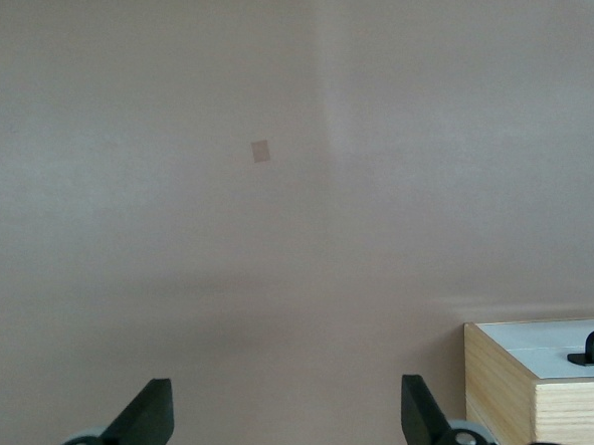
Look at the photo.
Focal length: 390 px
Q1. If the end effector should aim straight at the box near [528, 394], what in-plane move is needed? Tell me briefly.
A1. You'd go 22.8 centimetres to the right and 11.7 centimetres down.

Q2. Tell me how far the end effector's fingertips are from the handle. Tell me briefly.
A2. About 40.5 centimetres from the handle.

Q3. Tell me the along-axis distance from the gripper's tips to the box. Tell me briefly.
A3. It's 22.0 centimetres.

